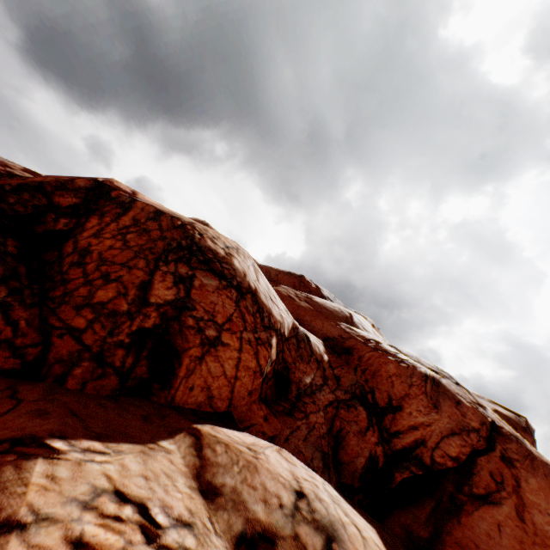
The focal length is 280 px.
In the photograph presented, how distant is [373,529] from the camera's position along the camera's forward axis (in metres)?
6.62

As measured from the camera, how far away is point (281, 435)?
991cm

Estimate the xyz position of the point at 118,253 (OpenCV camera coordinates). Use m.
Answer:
(-4.65, -0.62, 8.16)

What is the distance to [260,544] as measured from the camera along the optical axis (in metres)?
4.80

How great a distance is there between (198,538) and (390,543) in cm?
519

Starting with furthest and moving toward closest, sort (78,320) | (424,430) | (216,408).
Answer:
(424,430), (216,408), (78,320)

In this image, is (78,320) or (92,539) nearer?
(92,539)

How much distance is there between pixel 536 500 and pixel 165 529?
1707cm

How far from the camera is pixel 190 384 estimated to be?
26.8 ft

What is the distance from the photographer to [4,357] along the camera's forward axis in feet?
20.3

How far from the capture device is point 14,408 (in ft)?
17.4

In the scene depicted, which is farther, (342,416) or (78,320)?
(342,416)

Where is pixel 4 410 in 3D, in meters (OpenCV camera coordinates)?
(-5.14, 2.58, 5.23)

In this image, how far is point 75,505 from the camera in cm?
391

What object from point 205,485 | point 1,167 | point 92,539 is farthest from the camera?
point 1,167

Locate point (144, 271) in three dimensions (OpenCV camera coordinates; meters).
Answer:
(-3.79, -0.11, 8.01)

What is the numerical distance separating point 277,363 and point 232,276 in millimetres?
4047

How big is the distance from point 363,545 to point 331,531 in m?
0.99

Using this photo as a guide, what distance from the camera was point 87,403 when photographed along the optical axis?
19.9 ft

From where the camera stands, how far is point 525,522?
12.0m

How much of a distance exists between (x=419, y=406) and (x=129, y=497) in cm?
1267

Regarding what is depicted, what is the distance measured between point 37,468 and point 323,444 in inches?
370

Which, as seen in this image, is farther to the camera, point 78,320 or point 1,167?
point 1,167
